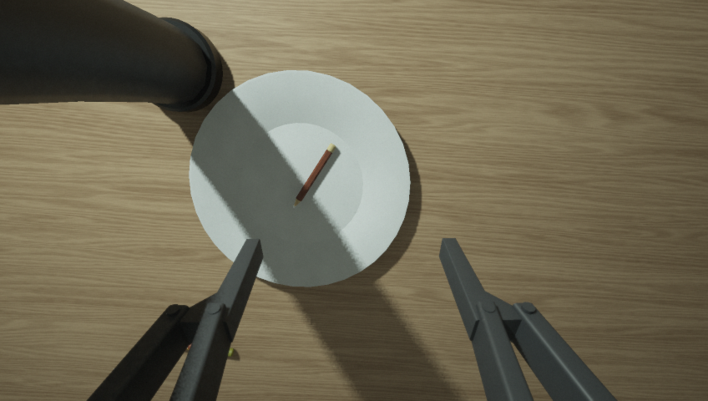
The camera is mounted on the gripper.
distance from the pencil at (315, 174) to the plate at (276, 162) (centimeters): 4.7
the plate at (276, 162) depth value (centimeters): 35.0
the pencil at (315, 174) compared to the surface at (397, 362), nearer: pencil at (315, 174)
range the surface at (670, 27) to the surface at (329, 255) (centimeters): 44.3
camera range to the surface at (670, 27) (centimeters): 32.0
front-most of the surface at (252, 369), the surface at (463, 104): surface at (463, 104)
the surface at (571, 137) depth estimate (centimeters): 34.8
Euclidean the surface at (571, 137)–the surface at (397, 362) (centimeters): 36.1
